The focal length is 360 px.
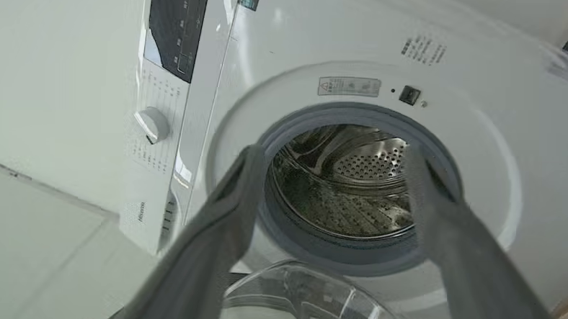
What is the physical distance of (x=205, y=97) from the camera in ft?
1.687

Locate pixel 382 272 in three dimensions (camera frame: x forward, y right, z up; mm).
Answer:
(630, 175, -201)

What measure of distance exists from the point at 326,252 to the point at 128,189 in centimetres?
37.5

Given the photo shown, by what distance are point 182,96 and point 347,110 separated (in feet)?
0.784

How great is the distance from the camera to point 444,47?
0.376 m

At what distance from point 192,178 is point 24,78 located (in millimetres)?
1091

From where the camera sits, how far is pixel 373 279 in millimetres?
648

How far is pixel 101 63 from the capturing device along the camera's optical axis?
119.0cm

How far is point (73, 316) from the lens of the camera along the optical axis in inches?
45.98

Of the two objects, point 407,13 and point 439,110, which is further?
point 439,110

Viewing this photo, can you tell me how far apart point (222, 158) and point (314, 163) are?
45.7cm

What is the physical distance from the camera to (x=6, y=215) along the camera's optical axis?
134.2 cm

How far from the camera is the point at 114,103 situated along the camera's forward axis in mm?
1265

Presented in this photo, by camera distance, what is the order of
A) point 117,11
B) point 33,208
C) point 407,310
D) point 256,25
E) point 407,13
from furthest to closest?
point 33,208 > point 117,11 > point 407,310 > point 256,25 > point 407,13

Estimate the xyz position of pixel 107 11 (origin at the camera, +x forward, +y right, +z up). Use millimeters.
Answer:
(1083, -521, 439)

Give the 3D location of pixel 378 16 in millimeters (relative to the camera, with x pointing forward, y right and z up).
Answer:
(379, 105, 162)

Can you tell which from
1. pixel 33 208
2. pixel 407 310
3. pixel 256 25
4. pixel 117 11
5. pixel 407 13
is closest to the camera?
pixel 407 13

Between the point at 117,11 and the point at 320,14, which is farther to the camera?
the point at 117,11

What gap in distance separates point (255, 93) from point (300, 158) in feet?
1.675

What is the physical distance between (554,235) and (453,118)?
0.241 m

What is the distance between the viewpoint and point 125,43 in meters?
1.127

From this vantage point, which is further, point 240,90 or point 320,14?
point 240,90

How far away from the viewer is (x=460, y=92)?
40.2 cm
